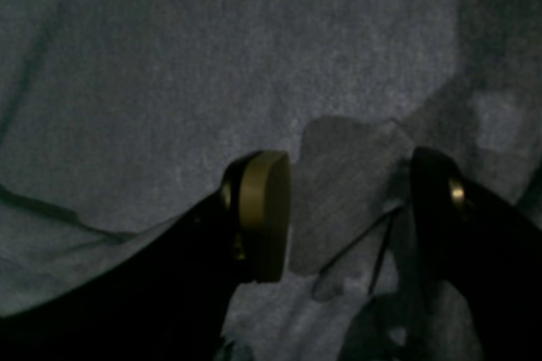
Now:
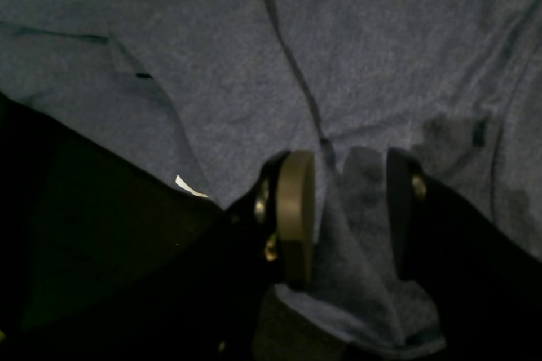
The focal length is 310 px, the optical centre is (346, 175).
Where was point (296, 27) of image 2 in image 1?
hidden
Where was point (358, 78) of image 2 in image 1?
[310, 300]
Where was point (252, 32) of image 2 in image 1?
hidden
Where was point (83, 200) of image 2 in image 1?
out of view
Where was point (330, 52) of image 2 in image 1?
hidden
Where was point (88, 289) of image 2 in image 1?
out of view
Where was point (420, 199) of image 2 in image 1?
on the gripper
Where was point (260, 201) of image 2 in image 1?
on the gripper
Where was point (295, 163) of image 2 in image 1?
on the gripper
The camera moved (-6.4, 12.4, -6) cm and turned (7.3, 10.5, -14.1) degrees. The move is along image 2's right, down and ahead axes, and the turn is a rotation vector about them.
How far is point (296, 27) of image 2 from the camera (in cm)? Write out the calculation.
In image 1: hidden, so can't triangulate
Depth by eye ≈ 19.6 cm
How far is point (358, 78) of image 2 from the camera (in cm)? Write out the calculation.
In image 1: (310, 300)
Lens distortion: small
Without the rotation = (310, 300) rotated by (-7.3, -10.5, 14.1) degrees = (208, 334)
Shift in y = 334 − 78 = 256 px
Pixels from centre = 334 − 175 = 159 px
Depth = (focal length × move down − pixels from centre × move ahead) ÷ shift = (310 × 12.4 − 159 × (-6)) ÷ 256 = (3844 − (-954)) ÷ 256 = 4798 ÷ 256 = 18.7 cm
